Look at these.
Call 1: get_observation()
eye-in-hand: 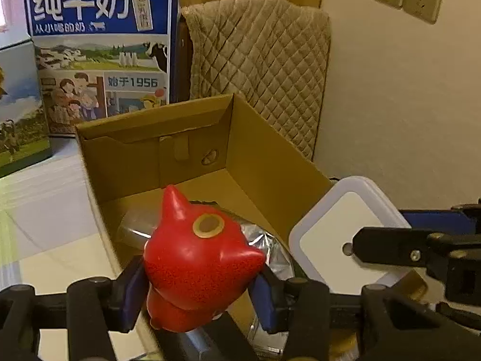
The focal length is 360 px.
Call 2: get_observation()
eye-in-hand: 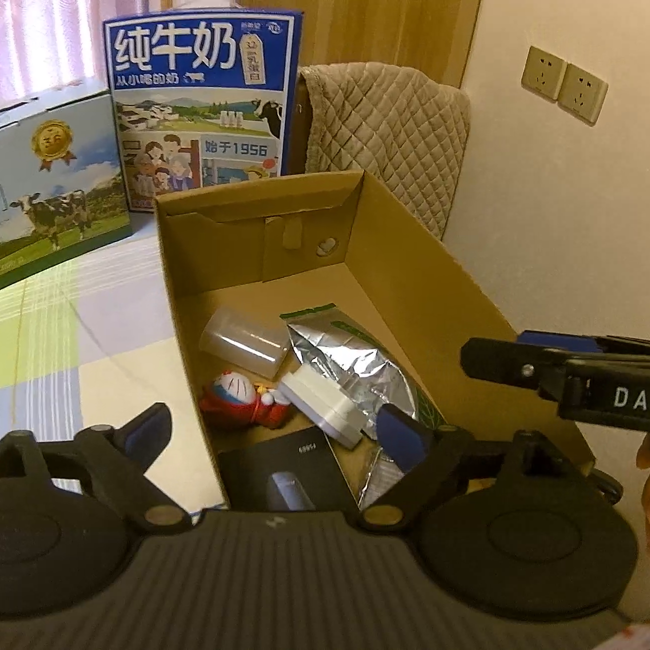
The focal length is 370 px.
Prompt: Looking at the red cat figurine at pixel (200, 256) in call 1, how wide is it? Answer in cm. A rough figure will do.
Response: About 4 centimetres.

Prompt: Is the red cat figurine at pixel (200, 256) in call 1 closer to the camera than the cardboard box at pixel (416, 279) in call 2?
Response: Yep.

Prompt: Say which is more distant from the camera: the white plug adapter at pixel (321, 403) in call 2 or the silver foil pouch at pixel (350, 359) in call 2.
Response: The silver foil pouch.

